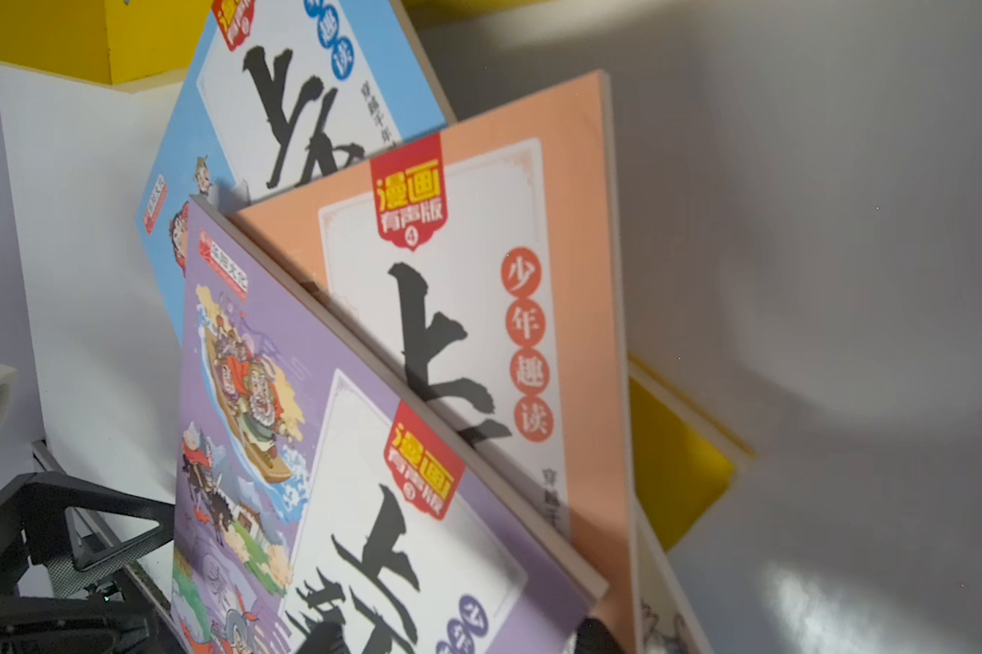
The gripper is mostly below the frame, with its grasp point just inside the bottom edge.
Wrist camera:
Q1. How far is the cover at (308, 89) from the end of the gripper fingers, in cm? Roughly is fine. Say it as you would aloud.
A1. thirteen centimetres

